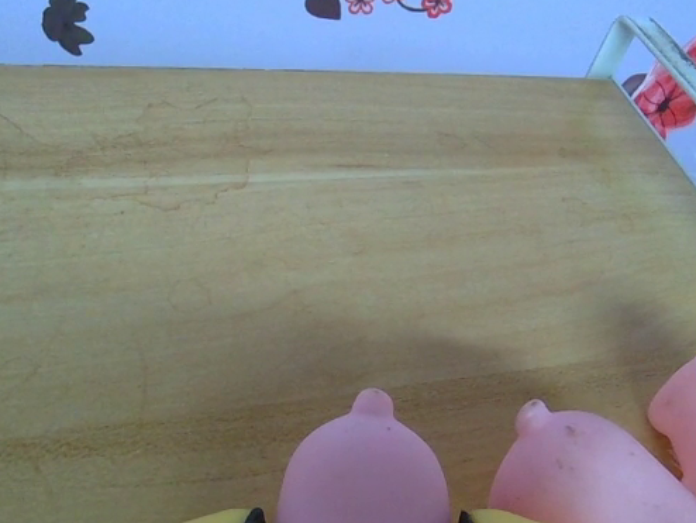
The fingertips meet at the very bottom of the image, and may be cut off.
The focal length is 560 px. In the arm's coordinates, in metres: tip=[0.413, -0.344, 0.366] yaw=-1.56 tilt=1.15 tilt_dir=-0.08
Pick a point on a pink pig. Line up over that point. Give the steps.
Pink pig: pixel (359, 513)
Where the gripper would land: (362, 501)
Error right in the picture: about -0.003 m
Error up in the picture: about -0.006 m
Picture right, in the arm's axes = (cos(yaw), sin(yaw)) = (cos(-1.56), sin(-1.56)) = (0.011, -1.000)
Picture up, in the arm's axes = (-sin(yaw), cos(yaw)) = (1.000, 0.011)
Move = error right * picture right + error up * picture up = -0.003 * (0.011, -1.000) + (-0.006) * (1.000, 0.011) = (-0.006, 0.003) m
New position = tip + move = (0.413, -0.344) + (-0.006, 0.003) = (0.407, -0.341) m
Distance to move = sqrt((-0.006)^2 + 0.003^2) = 0.007 m
Lined up already (within 0.02 m)? 0.007 < 0.02, so yes
